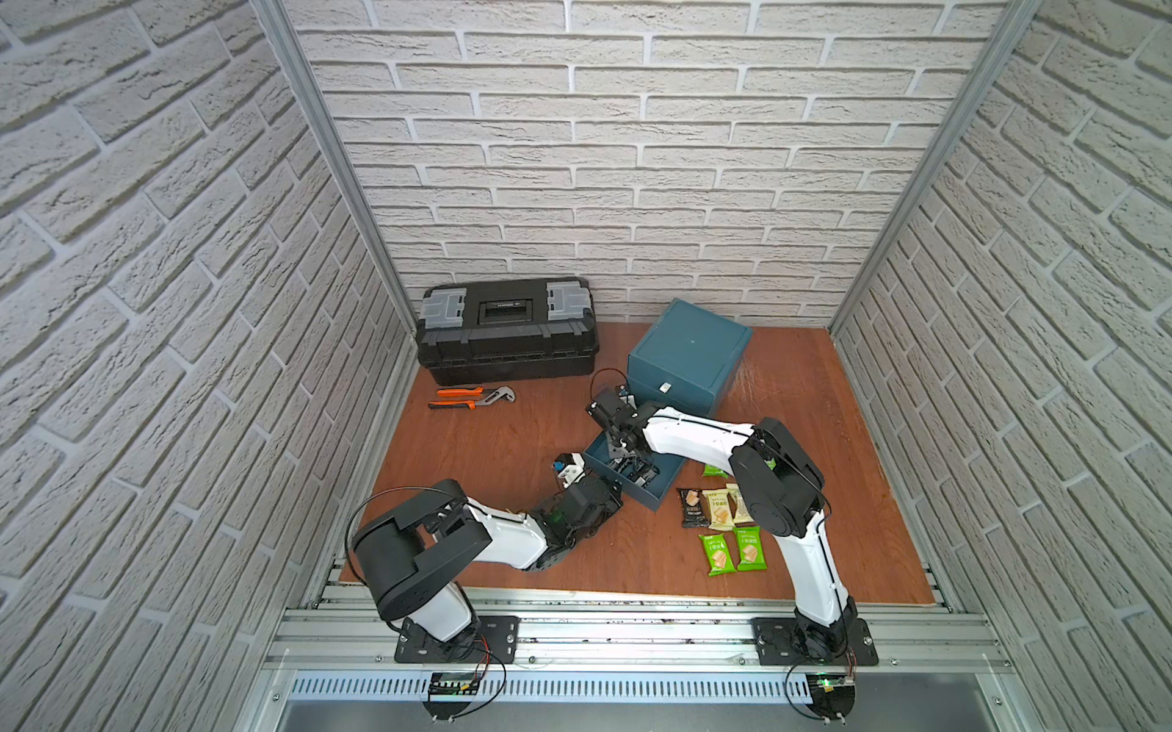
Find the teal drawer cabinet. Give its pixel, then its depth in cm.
(689, 355), 87.8 cm
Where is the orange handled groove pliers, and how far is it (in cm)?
(479, 395), 107.3 cm
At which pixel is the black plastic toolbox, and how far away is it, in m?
(497, 330), 0.987 m
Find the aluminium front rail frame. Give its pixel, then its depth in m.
(591, 660), 0.751 m
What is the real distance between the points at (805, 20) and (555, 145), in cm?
47.4
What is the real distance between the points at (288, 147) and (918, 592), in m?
1.385
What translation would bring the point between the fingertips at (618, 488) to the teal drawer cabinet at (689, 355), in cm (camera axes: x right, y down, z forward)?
14.0, -27.1, -2.5
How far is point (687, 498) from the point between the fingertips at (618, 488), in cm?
14.3
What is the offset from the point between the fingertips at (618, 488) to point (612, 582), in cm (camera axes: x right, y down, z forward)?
-1.4, 15.3, -8.1
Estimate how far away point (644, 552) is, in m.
0.858
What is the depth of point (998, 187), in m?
0.755
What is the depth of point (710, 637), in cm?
77.4
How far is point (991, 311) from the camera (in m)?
0.764
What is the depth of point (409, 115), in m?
0.845
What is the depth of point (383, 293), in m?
1.119
